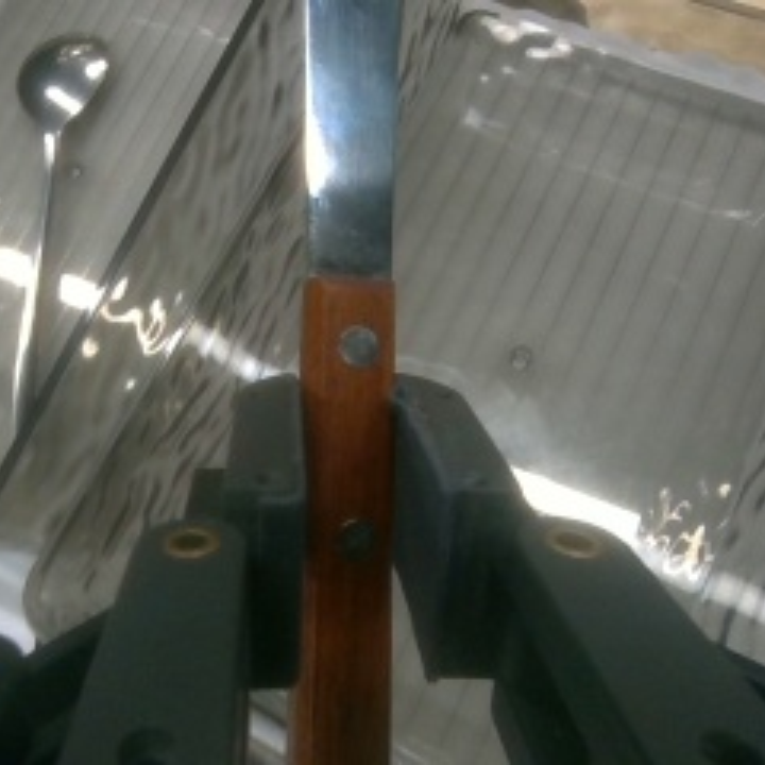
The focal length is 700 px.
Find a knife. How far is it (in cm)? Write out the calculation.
Position in the image: (342, 693)
Edges: (305, 381), (391, 383)
Apparent span = √((391 - 305)² + (383 - 381)²) = 86 px
Physical span ≈ 1.0 cm
Distance = focal length × physical span / apparent span = 700 × 1.0 / 86 = 8.1 cm
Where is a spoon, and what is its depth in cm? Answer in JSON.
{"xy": [62, 78], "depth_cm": 28.1}
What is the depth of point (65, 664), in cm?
6.3
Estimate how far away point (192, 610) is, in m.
0.058
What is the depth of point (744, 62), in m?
0.243
